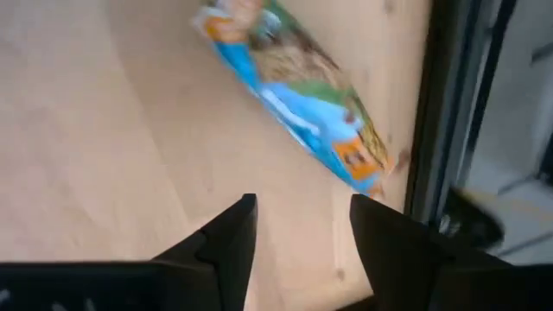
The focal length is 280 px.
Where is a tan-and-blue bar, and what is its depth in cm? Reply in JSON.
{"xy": [294, 95], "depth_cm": 13.5}
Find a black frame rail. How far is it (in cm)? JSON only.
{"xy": [449, 103], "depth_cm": 16.4}
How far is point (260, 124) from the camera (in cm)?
15.2
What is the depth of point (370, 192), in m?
0.182
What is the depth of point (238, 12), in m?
0.122
